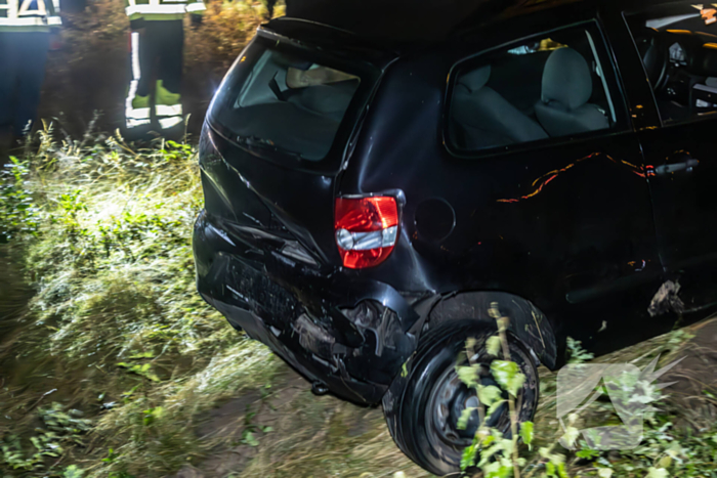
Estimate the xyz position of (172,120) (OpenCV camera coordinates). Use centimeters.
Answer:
(-195, -124, 721)

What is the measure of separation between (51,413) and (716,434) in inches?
113

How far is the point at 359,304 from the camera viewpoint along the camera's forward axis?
2445 millimetres

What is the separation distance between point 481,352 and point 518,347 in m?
0.17

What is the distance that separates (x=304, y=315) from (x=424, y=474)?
0.82 metres

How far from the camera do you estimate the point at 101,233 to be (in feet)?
16.3

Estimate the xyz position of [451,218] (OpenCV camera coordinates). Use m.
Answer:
(0.33, -0.07, 2.44)

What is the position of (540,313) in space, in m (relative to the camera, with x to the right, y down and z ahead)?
(0.72, 0.30, 2.72)

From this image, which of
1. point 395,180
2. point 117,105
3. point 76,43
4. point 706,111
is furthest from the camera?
point 76,43

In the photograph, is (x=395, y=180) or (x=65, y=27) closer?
(x=395, y=180)

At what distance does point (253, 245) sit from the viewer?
2.80 m

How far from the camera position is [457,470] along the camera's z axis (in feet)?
8.78

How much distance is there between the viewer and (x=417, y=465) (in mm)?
2766

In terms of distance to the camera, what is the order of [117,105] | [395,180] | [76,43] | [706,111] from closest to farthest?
1. [395,180]
2. [706,111]
3. [117,105]
4. [76,43]

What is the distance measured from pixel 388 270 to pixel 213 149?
107cm

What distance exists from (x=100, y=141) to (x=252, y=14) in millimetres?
4038

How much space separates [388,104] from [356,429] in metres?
1.49

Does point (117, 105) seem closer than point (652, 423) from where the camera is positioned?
No

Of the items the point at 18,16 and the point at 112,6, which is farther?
the point at 112,6

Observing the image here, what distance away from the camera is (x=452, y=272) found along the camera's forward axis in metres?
2.47

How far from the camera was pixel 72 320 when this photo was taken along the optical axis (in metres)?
4.04

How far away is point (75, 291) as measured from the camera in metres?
4.35

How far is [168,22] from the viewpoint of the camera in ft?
26.3
